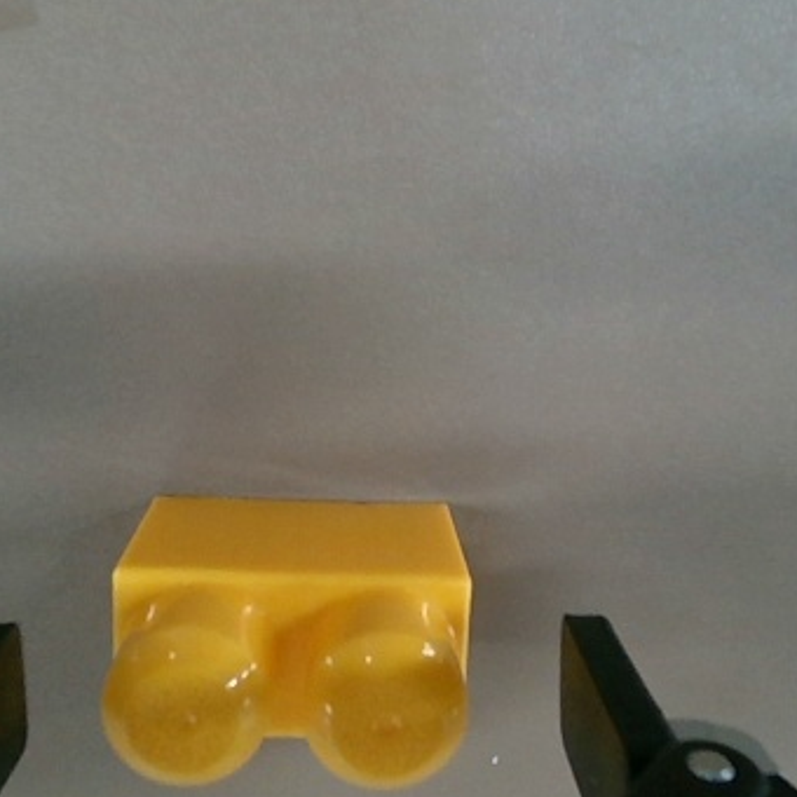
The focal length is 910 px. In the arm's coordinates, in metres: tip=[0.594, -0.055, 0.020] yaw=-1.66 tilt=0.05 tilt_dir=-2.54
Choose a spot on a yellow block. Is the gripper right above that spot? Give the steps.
Yellow block: pixel (312, 622)
Going straight down, the gripper lands at: (297, 637)
Offset right in the picture: about 0.003 m
Offset up in the picture: about 0.006 m
Picture right, in the arm's axes = (cos(yaw), sin(yaw)) = (cos(-1.66), sin(-1.66)) = (-0.089, -0.996)
Picture up, in the arm's axes = (-sin(yaw), cos(yaw)) = (0.996, -0.089)
Move = offset right * picture right + offset up * picture up = 0.003 * (-0.089, -0.996) + 0.006 * (0.996, -0.089) = (0.006, -0.004) m
New position = tip + move = (0.594, -0.055) + (0.006, -0.004) = (0.600, -0.059) m
Length of the move = sqrt(0.006^2 + (-0.004)^2) = 0.007 m
Lined up (within 0.02 m)? 0.007 < 0.02, so yes
